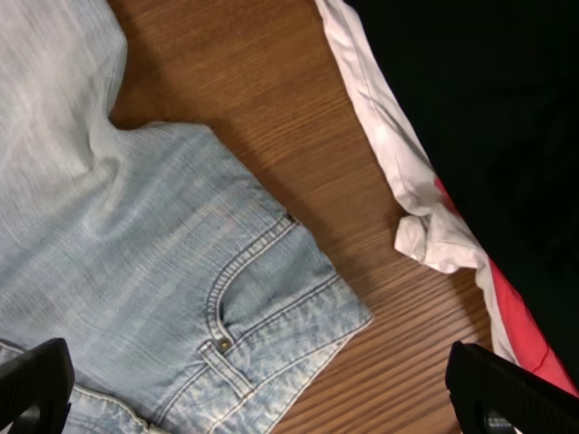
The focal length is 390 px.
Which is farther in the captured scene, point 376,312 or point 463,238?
point 376,312

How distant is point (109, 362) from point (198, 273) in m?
0.096

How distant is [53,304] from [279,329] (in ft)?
0.561

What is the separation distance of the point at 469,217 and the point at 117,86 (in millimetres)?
269

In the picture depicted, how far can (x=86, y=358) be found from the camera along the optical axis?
0.286 meters

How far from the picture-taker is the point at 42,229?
28.2cm

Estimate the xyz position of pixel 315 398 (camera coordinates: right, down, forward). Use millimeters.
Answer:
(20, 139, 301)

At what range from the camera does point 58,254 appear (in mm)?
283

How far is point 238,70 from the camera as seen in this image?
0.956 ft

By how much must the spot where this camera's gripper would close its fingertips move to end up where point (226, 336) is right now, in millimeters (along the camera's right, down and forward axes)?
(-43, 56, 200)

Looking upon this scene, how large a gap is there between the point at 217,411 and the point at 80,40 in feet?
0.980

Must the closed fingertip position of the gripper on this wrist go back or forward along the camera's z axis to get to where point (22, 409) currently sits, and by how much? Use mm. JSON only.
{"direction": "back", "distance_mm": 22}

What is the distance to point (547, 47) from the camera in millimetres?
269

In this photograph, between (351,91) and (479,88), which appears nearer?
(479,88)

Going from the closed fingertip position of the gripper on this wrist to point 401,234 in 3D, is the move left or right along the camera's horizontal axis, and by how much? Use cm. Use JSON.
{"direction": "right", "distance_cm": 8.8}

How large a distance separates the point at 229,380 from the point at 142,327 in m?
0.077

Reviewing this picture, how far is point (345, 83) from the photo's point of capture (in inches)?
11.63

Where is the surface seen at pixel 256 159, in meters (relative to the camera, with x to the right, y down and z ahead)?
(-0.025, -0.043, 0.294)

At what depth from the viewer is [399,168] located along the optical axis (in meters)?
0.296

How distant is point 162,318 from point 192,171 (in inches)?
4.46

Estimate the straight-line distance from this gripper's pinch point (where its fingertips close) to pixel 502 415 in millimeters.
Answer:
50

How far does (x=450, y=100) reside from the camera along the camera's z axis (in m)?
0.271

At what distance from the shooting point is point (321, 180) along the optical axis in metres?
0.298

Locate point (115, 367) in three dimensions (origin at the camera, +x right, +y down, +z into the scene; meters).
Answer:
(-0.132, 0.114, 0.288)

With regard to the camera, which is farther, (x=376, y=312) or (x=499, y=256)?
(x=376, y=312)
